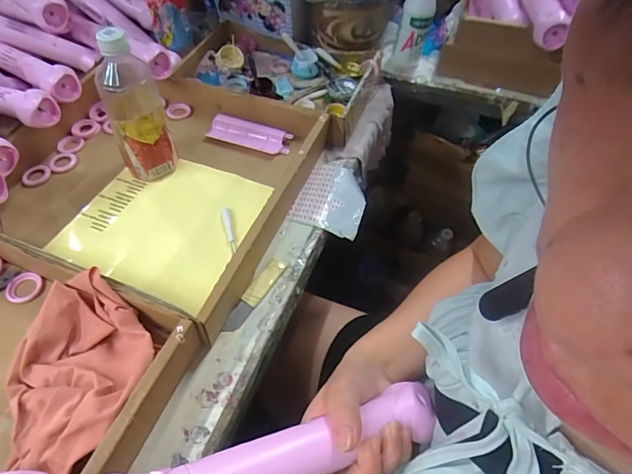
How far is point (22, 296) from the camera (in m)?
0.46
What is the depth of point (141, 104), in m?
0.47
